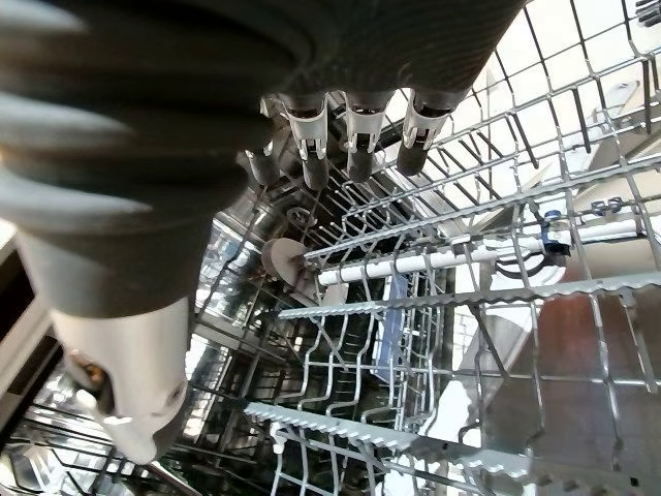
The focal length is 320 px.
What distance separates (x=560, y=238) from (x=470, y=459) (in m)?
0.178

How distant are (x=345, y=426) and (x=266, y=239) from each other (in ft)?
0.835

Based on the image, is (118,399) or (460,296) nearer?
(118,399)

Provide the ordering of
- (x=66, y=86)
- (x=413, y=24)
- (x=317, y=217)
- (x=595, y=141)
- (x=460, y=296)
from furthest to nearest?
1. (x=317, y=217)
2. (x=595, y=141)
3. (x=460, y=296)
4. (x=413, y=24)
5. (x=66, y=86)

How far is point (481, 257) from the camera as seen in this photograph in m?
0.286

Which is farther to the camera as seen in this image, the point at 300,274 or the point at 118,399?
the point at 300,274

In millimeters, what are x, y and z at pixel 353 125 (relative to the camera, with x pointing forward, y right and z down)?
(154, 18, -66)

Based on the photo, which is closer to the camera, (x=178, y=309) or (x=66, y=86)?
(x=66, y=86)

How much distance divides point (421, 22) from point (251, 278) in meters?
0.339

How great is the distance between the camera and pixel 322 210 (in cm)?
50.5

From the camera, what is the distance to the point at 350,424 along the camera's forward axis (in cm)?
21.9

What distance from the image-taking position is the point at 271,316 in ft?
1.243

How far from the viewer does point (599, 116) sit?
31.9 cm

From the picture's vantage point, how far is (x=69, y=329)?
61 mm

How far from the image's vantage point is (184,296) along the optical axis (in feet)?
0.217

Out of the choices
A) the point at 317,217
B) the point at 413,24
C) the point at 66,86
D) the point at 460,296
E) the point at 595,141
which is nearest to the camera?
the point at 66,86

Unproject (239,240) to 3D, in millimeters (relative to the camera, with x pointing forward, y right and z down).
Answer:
(389, -90, -31)

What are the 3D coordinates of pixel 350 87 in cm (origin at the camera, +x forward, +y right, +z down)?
(8.4, 0.9, -4.6)

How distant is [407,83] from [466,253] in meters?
0.226

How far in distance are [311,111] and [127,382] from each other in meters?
0.121

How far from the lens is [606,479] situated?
0.127 m

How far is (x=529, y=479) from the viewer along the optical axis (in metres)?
0.144

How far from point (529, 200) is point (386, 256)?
14.2cm
